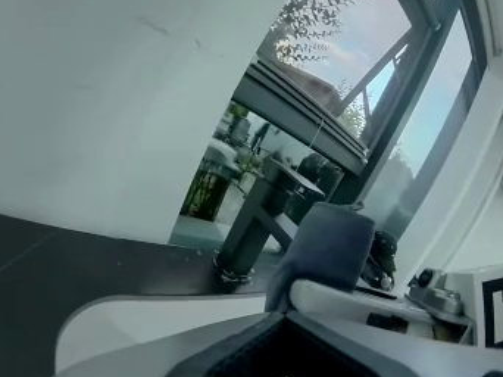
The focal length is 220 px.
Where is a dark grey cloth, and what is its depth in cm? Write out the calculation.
Position in the image: (330, 249)
Endpoints: (289, 248), (355, 284)
Size in pixels = sqrt((355 - 289)**2 + (284 - 248)**2) = 75 px
True size ~ 5.8 cm
Distance = focal length * true size / size in pixels = 220 * 5.8 / 75 = 17.0 cm
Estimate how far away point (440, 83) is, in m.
1.130
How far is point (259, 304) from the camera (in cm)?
32.7
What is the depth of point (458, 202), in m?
1.395
